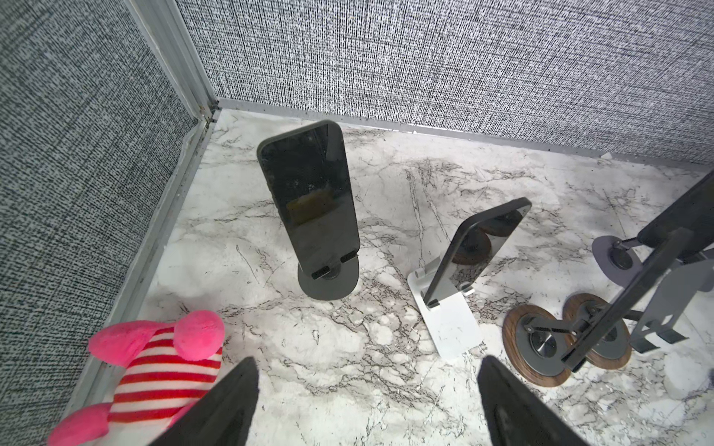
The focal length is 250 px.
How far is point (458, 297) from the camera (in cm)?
34.0
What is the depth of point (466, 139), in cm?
49.8
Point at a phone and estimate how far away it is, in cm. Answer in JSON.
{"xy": [301, 157], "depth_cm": 20.1}
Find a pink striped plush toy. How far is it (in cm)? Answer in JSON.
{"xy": [169, 355], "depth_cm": 22.1}
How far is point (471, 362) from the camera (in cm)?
31.5
